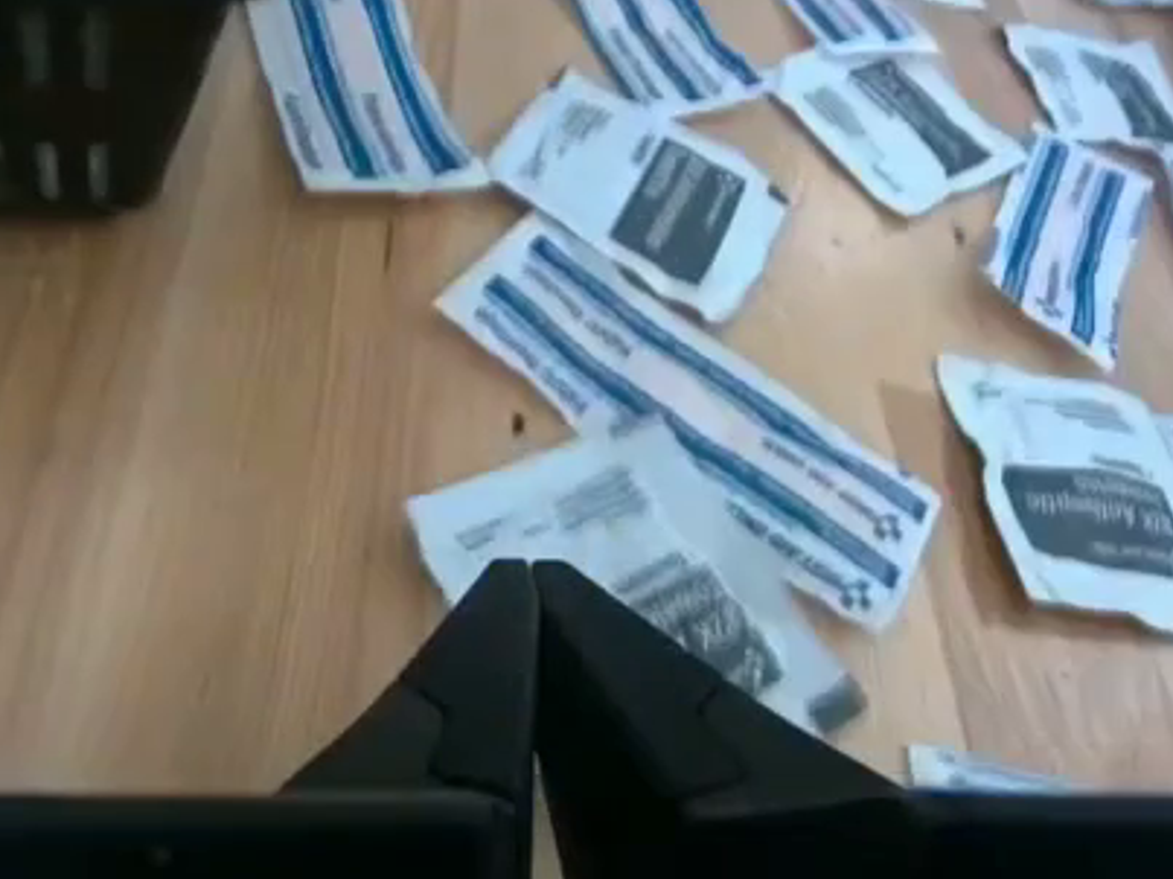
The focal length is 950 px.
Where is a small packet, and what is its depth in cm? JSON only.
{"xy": [647, 187], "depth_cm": 19.1}
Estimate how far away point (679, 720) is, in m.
0.068
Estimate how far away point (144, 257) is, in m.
0.150
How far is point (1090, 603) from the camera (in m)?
0.164
